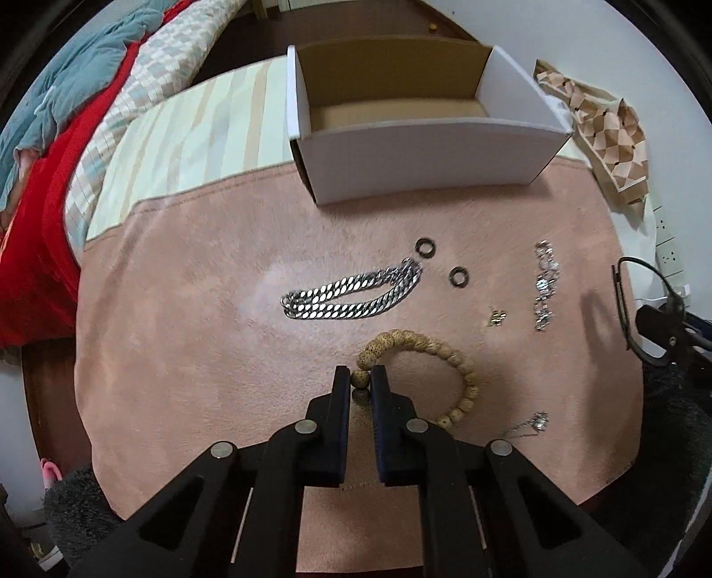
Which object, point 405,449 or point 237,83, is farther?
point 237,83

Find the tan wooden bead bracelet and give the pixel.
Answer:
(450, 351)

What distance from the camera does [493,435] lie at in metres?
0.150

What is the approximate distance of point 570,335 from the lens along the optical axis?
160 mm

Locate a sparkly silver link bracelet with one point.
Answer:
[545, 285]

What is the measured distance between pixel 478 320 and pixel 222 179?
226 millimetres

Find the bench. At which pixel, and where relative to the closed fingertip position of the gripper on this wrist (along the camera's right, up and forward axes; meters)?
[187,338], offset (-0.122, 0.008, 0.038)

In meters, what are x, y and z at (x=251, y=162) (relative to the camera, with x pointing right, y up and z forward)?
(-0.089, 0.117, 0.196)

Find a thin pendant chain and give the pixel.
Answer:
[532, 425]

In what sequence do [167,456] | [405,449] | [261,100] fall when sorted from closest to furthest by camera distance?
1. [405,449]
2. [167,456]
3. [261,100]

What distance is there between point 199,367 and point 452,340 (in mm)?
171

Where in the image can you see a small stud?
(496, 317)

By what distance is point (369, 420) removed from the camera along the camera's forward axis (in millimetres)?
155

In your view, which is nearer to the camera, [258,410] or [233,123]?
[258,410]

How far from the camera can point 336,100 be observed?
0.197m

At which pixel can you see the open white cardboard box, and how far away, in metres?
(427, 165), 0.150 metres

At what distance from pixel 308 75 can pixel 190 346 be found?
0.232 m

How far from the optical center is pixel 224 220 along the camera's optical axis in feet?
0.608

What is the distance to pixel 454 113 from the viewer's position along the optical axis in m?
0.200

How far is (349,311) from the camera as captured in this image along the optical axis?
16.8 cm

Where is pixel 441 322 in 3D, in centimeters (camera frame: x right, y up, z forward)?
(5.2, -1.3, 16.6)

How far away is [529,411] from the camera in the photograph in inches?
5.96
